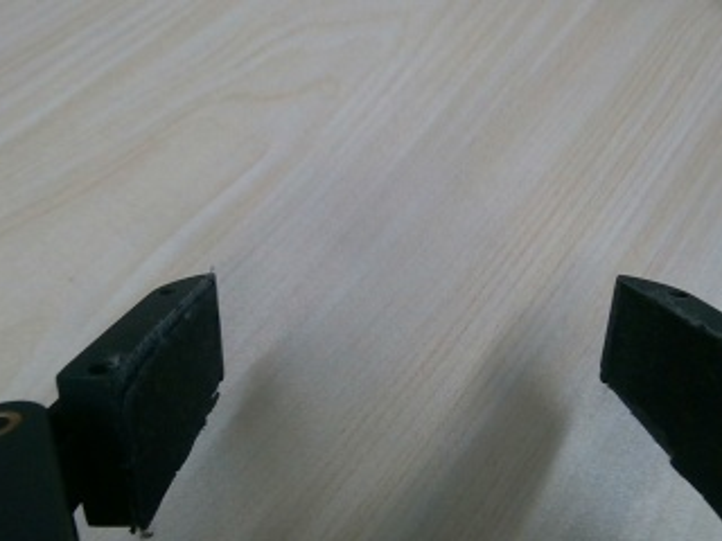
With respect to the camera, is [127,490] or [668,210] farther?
[668,210]

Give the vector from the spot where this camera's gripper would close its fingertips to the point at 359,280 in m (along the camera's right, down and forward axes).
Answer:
(-0.013, -0.004, 0.012)

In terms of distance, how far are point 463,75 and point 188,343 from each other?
0.12m

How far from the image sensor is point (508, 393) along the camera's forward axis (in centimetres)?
11.2

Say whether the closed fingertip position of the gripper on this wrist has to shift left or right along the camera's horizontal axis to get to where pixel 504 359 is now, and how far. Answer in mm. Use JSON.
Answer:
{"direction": "right", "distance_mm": 22}

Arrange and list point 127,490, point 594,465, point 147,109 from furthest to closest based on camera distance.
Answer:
point 147,109 > point 594,465 > point 127,490

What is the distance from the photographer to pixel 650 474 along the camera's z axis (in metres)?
0.10

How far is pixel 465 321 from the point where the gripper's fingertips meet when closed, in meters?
0.02

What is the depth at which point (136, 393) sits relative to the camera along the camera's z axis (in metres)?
0.07

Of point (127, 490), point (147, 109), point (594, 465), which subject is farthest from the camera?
point (147, 109)

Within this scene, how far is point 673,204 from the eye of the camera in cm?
13.3

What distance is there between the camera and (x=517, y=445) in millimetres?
108

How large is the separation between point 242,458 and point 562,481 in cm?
7.0

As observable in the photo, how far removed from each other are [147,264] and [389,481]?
8.0 cm

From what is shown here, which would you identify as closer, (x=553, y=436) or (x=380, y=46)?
(x=553, y=436)

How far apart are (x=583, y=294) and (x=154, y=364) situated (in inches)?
3.95

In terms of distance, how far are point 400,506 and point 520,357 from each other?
0.04m

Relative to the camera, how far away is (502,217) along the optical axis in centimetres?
13.1

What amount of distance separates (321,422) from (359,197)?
60 millimetres

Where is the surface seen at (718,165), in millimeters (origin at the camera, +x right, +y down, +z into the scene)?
(103, -30, 138)

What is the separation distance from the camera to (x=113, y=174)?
137mm

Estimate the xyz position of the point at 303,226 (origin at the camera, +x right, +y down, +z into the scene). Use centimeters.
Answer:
(-1.5, -1.2, 13.0)

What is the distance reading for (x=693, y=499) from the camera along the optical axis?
103 millimetres

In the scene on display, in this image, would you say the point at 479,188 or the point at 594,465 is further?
the point at 479,188

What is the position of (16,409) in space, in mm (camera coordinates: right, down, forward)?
(-45, 18, 64)

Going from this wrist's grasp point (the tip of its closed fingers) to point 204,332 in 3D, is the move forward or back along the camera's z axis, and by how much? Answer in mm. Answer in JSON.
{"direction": "back", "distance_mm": 25}

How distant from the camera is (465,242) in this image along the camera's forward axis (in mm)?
128
